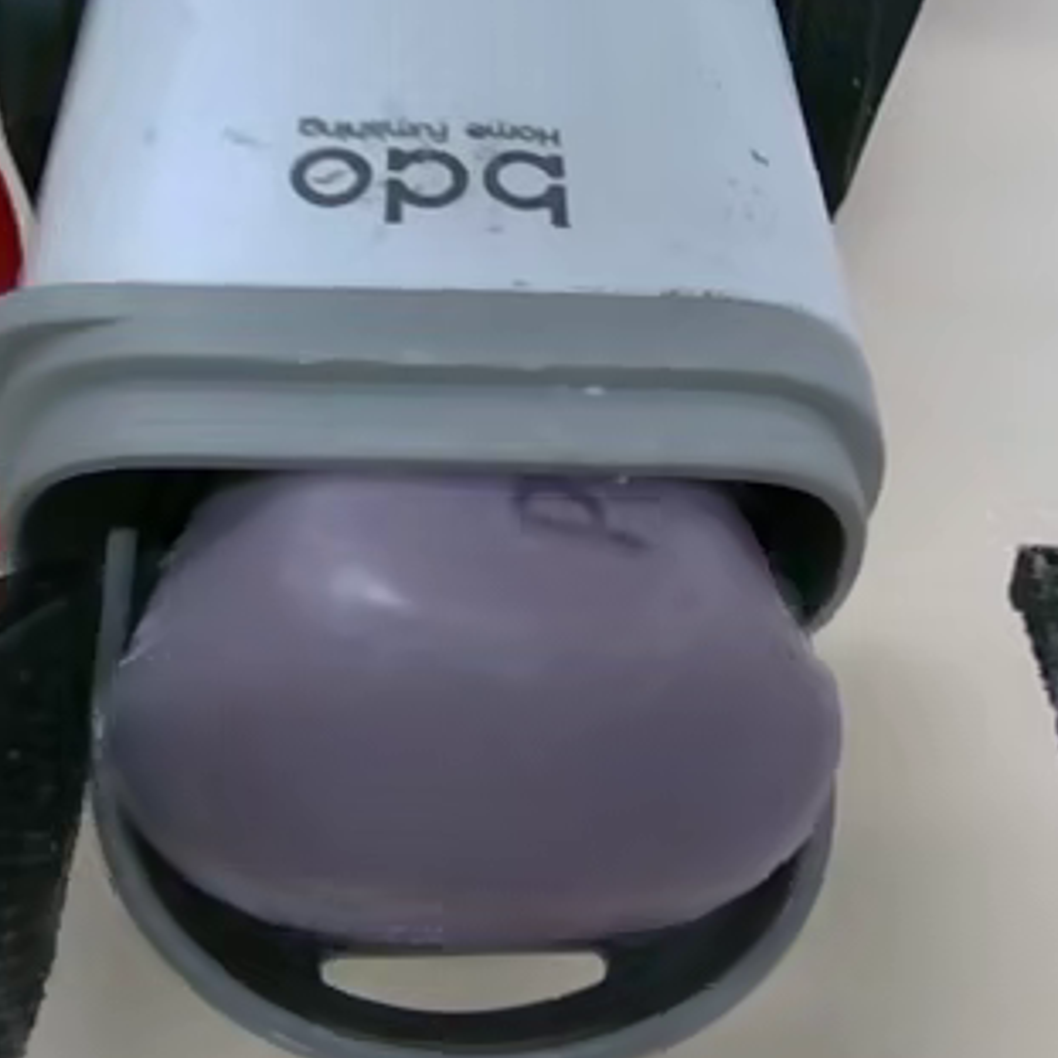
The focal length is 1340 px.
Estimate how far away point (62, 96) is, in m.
0.12
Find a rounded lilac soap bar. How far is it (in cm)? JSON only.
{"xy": [464, 736], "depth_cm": 8.4}
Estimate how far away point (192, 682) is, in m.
0.08
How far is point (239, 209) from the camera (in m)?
0.09
